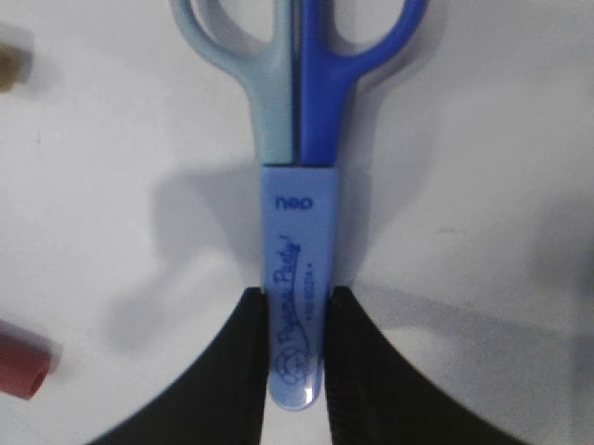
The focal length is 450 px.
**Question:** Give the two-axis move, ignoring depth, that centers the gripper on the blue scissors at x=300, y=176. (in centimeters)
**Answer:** 0.1 to the right; 3.8 up

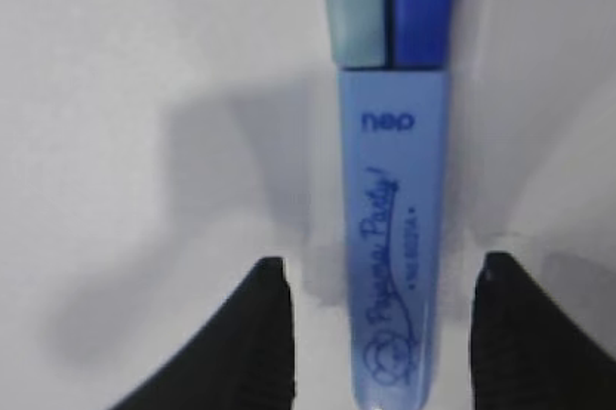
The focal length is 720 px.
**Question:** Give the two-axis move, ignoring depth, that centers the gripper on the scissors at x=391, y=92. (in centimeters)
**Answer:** 0.2 to the right; 2.9 up

